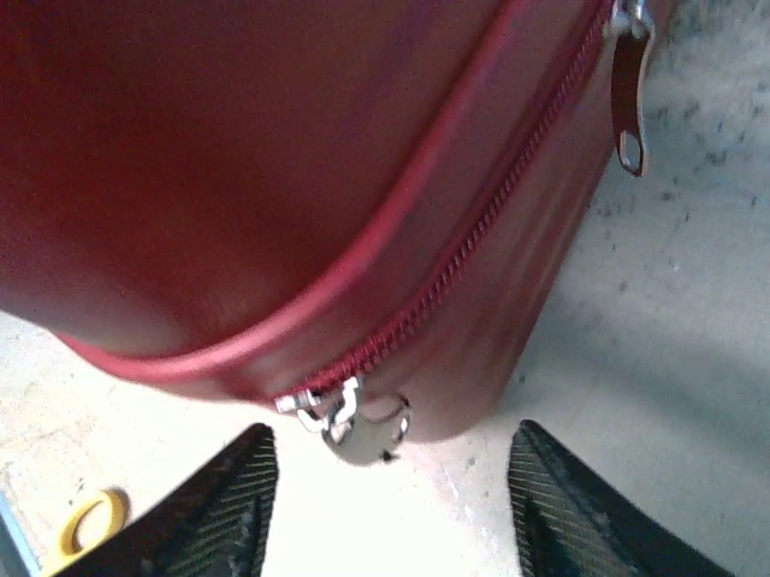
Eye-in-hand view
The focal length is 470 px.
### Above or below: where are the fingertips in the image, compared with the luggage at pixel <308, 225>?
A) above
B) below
B)

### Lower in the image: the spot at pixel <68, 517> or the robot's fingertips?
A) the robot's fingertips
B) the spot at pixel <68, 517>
B)

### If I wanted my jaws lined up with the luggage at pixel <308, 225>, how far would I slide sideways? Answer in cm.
left: 1.1 centimeters

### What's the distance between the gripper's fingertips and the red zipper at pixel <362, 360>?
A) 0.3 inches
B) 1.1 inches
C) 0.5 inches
B)

